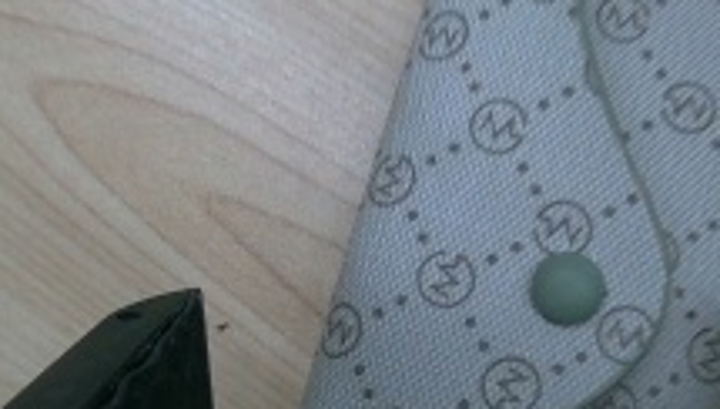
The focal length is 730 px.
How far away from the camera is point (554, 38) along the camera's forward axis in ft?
0.359

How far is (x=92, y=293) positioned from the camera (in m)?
0.135

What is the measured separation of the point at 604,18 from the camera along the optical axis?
11.6 cm

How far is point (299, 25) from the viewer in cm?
14.1

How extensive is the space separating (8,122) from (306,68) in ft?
0.184

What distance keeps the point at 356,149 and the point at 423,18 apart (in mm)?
27

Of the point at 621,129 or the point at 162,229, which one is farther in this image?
the point at 162,229

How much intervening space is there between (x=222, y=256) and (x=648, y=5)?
84 millimetres

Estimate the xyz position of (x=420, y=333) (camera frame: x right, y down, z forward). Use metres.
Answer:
(0.009, 0.019, 0.106)

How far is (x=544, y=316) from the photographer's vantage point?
0.341 ft

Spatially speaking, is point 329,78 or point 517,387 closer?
point 517,387

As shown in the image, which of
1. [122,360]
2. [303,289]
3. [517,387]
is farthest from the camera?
[303,289]

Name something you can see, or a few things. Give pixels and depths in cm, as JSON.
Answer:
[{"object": "grey patterned key pouch", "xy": [560, 182], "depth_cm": 10.6}]

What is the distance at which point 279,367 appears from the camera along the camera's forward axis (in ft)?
0.424

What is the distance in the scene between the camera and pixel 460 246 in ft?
0.352

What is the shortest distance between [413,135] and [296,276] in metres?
0.036

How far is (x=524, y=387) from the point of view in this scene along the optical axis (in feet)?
0.336

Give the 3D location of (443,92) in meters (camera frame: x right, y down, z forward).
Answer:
(0.013, -0.017, 0.113)
